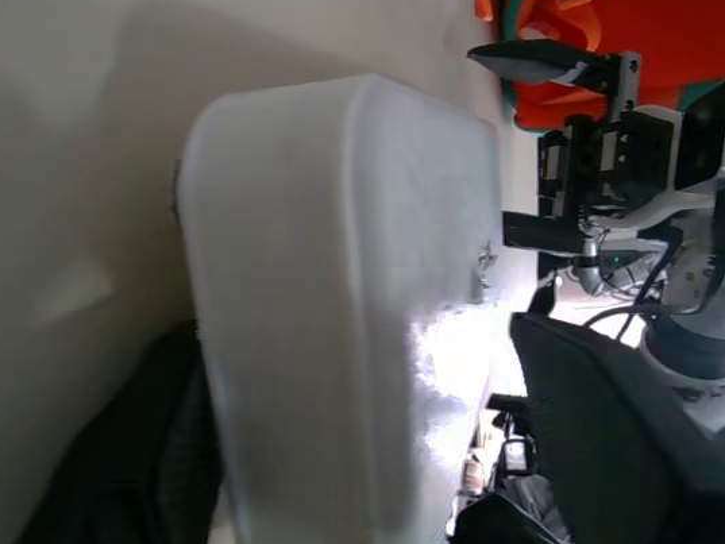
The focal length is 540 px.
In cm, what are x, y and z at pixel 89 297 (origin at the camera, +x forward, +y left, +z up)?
(7.5, 3.9, -0.4)

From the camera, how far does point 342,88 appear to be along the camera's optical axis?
0.228ft

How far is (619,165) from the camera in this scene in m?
0.26

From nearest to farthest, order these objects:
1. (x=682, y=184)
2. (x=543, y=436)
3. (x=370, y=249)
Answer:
(x=370, y=249) → (x=543, y=436) → (x=682, y=184)

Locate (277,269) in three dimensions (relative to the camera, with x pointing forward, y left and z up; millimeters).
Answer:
(66, 11, 0)

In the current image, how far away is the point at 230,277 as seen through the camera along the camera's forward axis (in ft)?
0.22

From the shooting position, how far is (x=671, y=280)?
31.0cm

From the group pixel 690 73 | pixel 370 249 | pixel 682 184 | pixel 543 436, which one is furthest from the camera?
pixel 690 73

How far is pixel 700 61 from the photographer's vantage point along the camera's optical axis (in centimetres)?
38.9

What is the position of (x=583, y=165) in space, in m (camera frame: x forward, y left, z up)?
(0.282, -0.114, 0.055)

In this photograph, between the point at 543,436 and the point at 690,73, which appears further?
the point at 690,73

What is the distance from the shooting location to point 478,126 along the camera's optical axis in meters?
0.13

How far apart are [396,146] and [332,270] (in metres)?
0.02

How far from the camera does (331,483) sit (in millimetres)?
71

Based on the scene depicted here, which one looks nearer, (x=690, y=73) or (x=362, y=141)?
(x=362, y=141)

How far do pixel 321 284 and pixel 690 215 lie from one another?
0.924 ft

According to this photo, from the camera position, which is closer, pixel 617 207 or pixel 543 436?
pixel 543 436

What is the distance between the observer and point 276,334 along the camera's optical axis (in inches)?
2.67

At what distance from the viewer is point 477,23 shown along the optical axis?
0.996 ft

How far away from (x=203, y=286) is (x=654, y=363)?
36.3cm

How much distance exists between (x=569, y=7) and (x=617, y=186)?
6.22 inches
